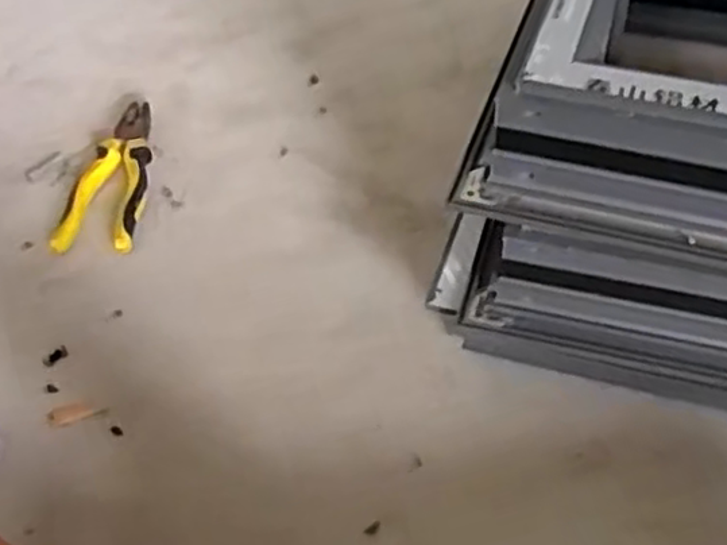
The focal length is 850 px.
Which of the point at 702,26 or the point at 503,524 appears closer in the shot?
the point at 503,524

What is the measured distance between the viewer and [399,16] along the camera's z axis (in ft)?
3.166

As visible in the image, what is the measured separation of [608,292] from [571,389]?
0.344ft

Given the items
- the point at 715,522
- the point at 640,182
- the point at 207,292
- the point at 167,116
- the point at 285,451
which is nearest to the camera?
the point at 640,182

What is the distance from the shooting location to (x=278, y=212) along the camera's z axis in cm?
76.3

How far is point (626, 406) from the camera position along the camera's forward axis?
1.934 feet

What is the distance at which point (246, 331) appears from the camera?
67.4 cm

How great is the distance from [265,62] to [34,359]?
40.8 centimetres

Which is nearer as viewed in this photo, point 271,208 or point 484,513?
point 484,513

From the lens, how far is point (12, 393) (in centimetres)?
64.6

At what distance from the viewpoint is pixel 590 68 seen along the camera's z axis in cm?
48.5

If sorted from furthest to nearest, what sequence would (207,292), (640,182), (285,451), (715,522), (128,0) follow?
1. (128,0)
2. (207,292)
3. (285,451)
4. (715,522)
5. (640,182)

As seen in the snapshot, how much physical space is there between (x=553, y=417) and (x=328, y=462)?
161 millimetres

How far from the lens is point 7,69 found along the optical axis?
931 millimetres

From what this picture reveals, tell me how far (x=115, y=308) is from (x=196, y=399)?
120 millimetres

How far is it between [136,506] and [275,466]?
0.096m

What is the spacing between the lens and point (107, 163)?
795 mm

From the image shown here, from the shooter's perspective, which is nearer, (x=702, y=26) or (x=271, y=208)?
(x=271, y=208)

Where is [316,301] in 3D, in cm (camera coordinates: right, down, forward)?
(-3.8, 2.4, 69.3)

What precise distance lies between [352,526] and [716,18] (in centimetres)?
65.3

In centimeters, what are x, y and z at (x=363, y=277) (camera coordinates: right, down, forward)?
(0.0, 0.4, 70.5)

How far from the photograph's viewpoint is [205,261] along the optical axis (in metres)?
0.727

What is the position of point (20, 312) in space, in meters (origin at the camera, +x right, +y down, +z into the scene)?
(-0.277, 0.032, 0.698)
